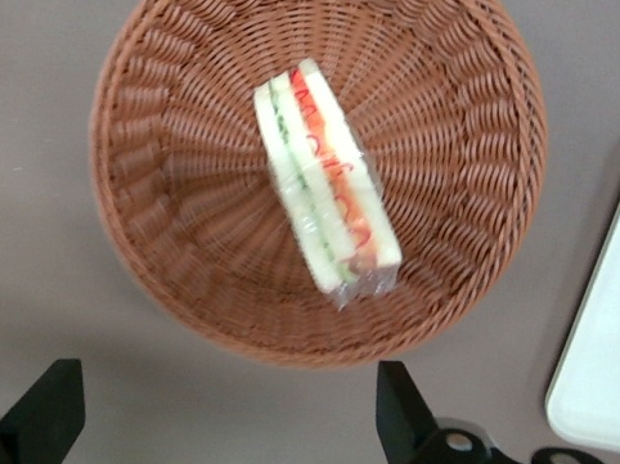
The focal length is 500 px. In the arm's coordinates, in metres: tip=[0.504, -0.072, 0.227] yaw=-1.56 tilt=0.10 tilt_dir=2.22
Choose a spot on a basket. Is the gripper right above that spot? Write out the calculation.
Basket: pixel (423, 57)
Where the gripper would land: (276, 213)
Error right in the picture ~ 0.101 m
Error up in the picture ~ 0.112 m
Picture right, in the arm's axes = (cos(yaw), sin(yaw)) = (cos(-1.56), sin(-1.56)) = (0.011, -1.000)
Picture up, in the arm's axes = (-sin(yaw), cos(yaw)) = (1.000, 0.011)
Move = error right * picture right + error up * picture up = 0.101 * (0.011, -1.000) + 0.112 * (1.000, 0.011) = (0.113, -0.100) m
Target = tip + move = (0.504, -0.072) + (0.113, -0.100) = (0.617, -0.172) m
Length of the move = sqrt(0.113**2 + (-0.100)**2) = 0.151 m
Lined up (within 0.02 m)? 0.151 >= 0.02, so no
